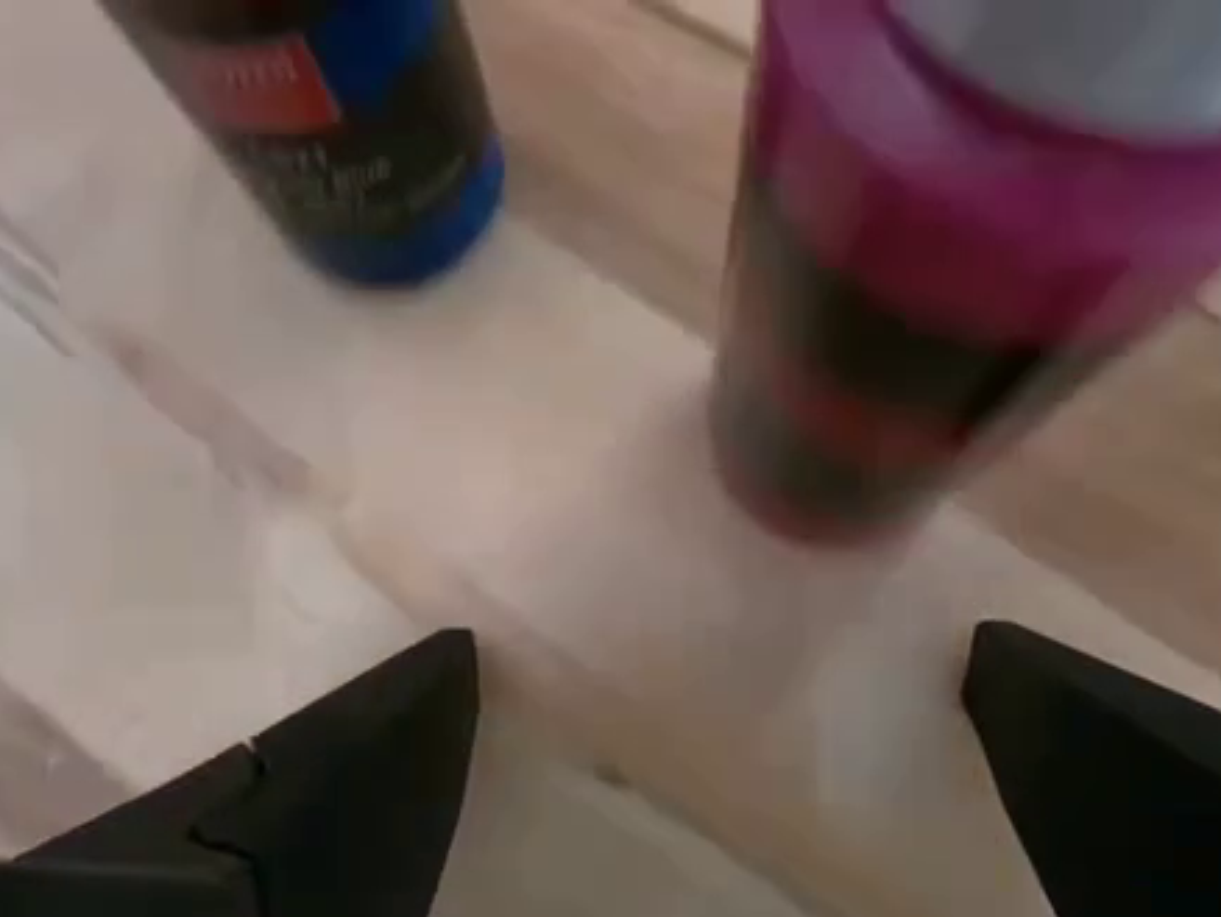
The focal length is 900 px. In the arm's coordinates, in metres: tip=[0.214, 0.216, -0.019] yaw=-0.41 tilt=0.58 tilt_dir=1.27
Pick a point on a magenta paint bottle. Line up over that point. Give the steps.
Magenta paint bottle: at (1024, 154)
Where the gripper would land: (746, 657)
Gap right in the image ≈ 0.013 m
Gap up in the image ≈ 0.021 m
Image right, in the arm's axes = (cos(yaw), sin(yaw)) = (cos(-0.41), sin(-0.41)) = (0.917, -0.399)
Image up, in the arm's axes = (-sin(yaw), cos(yaw)) = (0.399, 0.917)
Move = gap right × image right + gap up × image up = 0.013 × (0.917, -0.399) + 0.021 × (0.399, 0.917) = (0.020, 0.014) m
Goal = tip + move = (0.214, 0.216) + (0.020, 0.014) = (0.234, 0.230) m
Length of the move = √(0.020² + 0.014²) = 0.024 m
Already lined up (within 0.02 m)? 0.024 ≥ 0.02, so no
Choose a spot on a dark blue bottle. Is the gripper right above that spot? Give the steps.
Dark blue bottle: at (324, 85)
Where the gripper would land: (746, 657)
Gap right in the image ≈ -0.040 m
Gap up in the image ≈ 0.052 m
Image right, in the arm's axes = (cos(yaw), sin(yaw)) = (cos(-0.41), sin(-0.41)) = (0.917, -0.399)
Image up, in the arm's axes = (-sin(yaw), cos(yaw)) = (0.399, 0.917)
Move = gap right × image right + gap up × image up = -0.040 × (0.917, -0.399) + 0.052 × (0.399, 0.917) = (-0.016, 0.064) m
Goal = tip + move = (0.214, 0.216) + (-0.016, 0.064) = (0.198, 0.280) m
Length of the move = √((-0.016)² + 0.064²) = 0.066 m
Lined up (within 0.02 m)? 0.066 ≥ 0.02, so no
